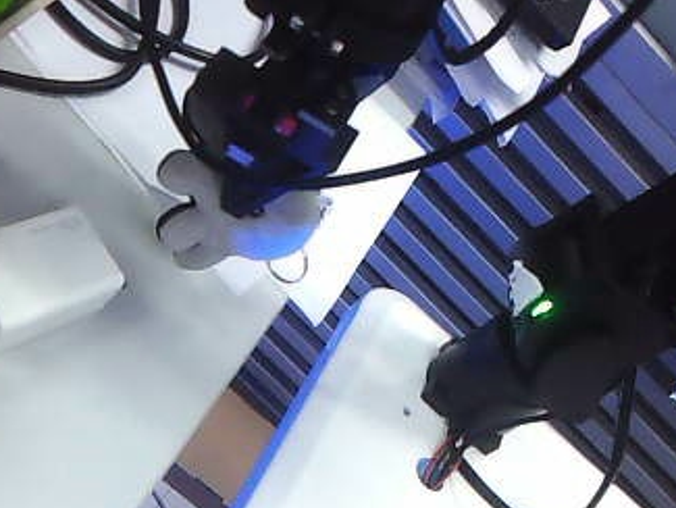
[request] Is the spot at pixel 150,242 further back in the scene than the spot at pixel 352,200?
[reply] no
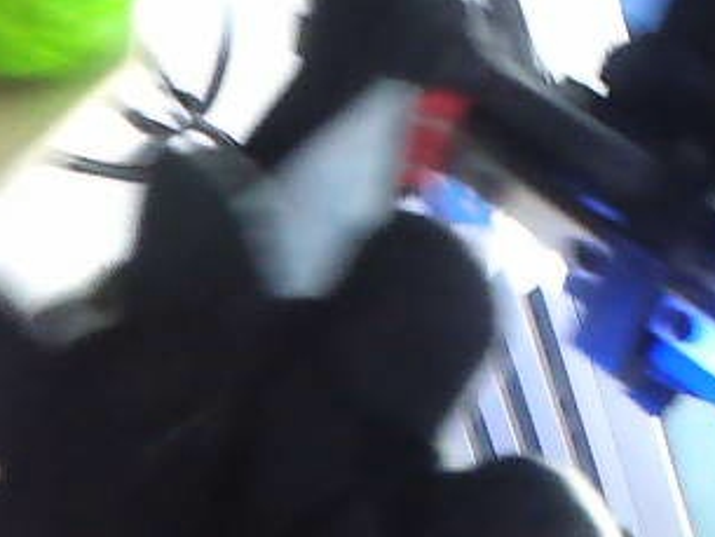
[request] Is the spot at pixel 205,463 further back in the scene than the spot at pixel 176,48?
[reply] no
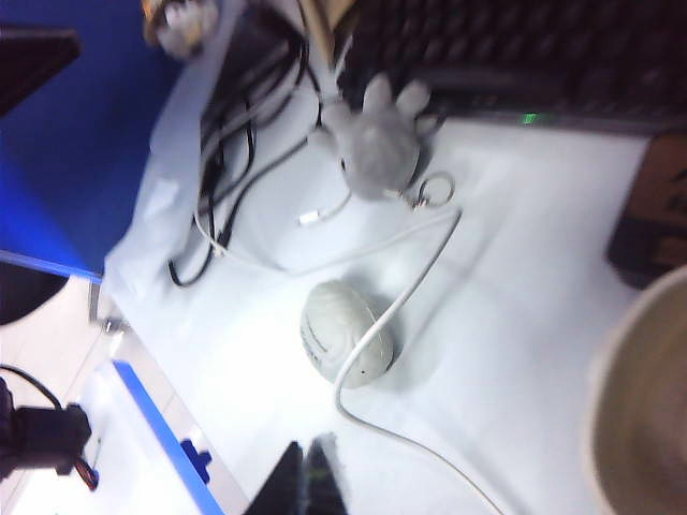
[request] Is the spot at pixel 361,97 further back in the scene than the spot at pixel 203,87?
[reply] no
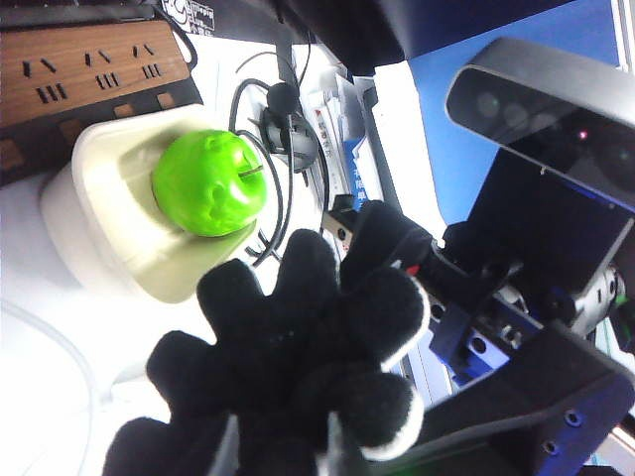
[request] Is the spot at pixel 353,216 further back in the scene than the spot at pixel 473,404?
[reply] yes
